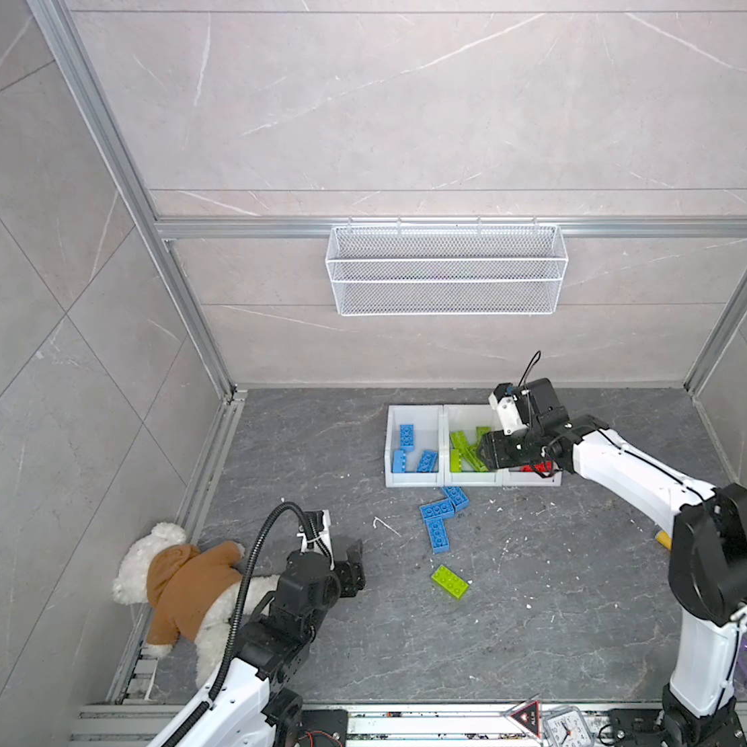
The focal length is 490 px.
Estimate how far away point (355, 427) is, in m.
1.15
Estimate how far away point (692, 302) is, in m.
1.09
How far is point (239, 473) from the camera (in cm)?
107.2
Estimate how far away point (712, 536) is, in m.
0.50
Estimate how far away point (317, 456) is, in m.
1.10
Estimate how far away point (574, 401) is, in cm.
121.0
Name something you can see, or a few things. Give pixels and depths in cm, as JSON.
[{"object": "blue lego brick", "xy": [459, 498], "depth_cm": 100.5}, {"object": "white wire mesh basket", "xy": [521, 276], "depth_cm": 90.0}]
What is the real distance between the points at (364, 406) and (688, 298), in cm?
77.7
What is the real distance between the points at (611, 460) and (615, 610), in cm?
40.2
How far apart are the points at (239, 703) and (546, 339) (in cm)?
94.1
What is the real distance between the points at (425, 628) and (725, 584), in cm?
51.1
